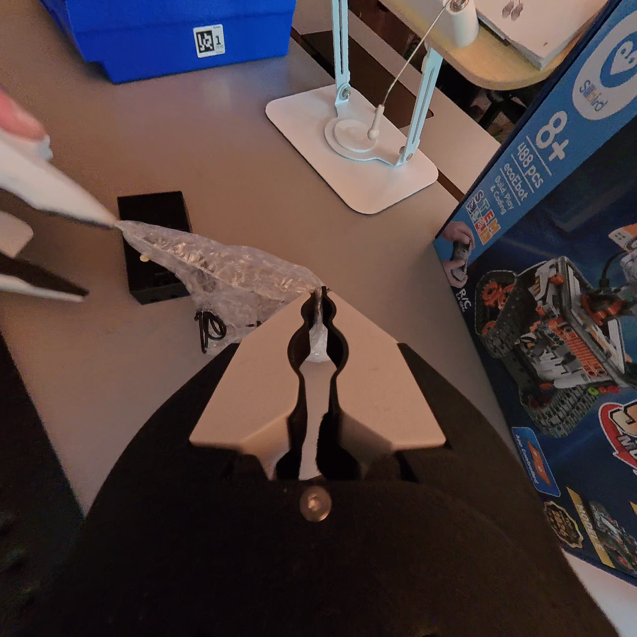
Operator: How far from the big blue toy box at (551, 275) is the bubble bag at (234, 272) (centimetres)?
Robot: Around 22 cm, point to point.
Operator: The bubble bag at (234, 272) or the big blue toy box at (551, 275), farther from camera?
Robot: The big blue toy box is more distant.
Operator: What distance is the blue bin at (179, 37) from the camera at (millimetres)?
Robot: Depth: 334 mm.
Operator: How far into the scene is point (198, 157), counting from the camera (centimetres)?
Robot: Close to 32 cm.
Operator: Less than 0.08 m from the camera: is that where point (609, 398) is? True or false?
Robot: False
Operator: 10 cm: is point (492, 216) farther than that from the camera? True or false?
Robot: True
